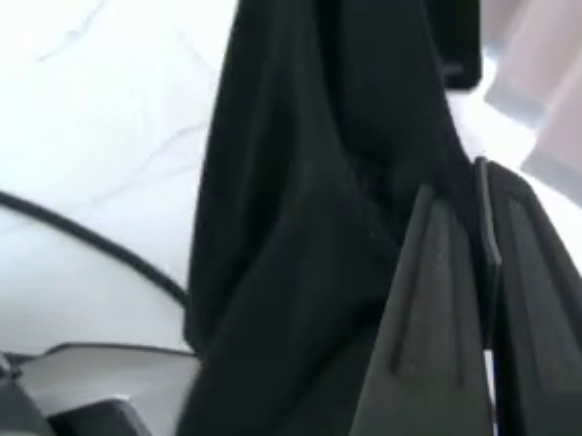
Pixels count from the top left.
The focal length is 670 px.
### Now find how far the surface at (x=132, y=325) is from the surface at (x=29, y=332).
5.7 in.

### what's the gap in depth from the surface at (x=132, y=325) to the surface at (x=75, y=70)
11.9 in.

### In this image, is the surface at (x=163, y=231) over 20 in away from the camera?
Yes.

### how far is it the surface at (x=163, y=231) to the surface at (x=97, y=262)
4.6 in.

